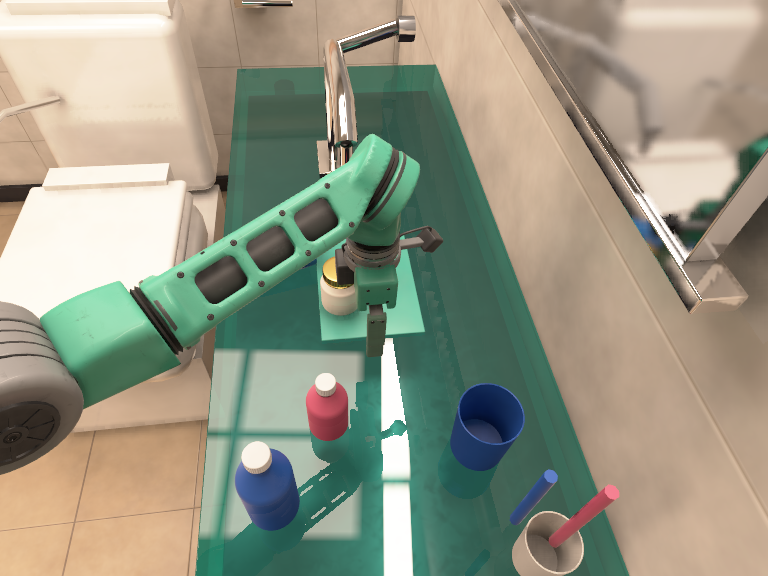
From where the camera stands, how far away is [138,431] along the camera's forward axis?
1.72 metres

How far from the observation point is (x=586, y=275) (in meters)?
0.74

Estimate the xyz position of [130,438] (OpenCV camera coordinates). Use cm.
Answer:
(-82.4, 48.9, 170.5)

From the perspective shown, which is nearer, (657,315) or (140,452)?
(657,315)

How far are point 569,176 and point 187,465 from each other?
1.45 metres

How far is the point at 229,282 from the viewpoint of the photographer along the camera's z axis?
0.47 m

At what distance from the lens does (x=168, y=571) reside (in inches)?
57.88

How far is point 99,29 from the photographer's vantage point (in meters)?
1.42

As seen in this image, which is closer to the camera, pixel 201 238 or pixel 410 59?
pixel 201 238

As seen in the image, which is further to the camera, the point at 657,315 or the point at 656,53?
the point at 657,315

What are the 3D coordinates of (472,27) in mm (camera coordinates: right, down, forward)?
(196, -578, 1164)

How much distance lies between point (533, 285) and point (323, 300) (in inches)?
14.67

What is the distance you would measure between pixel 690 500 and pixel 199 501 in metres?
1.42

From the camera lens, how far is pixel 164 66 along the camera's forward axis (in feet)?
4.97

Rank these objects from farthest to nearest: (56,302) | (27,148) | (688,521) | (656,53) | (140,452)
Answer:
(27,148) > (140,452) > (56,302) > (688,521) > (656,53)

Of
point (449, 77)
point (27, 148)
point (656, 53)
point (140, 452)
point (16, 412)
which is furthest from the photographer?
point (27, 148)

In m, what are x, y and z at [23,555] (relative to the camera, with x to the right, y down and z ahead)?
(-1.016, 0.754, 1.478)

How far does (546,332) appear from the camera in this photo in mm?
893

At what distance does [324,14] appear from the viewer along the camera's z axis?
1934 millimetres

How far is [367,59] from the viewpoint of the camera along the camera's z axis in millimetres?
2089

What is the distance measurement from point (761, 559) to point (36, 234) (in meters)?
1.62

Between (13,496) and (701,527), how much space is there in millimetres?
1813

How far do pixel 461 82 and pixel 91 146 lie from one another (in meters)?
1.20
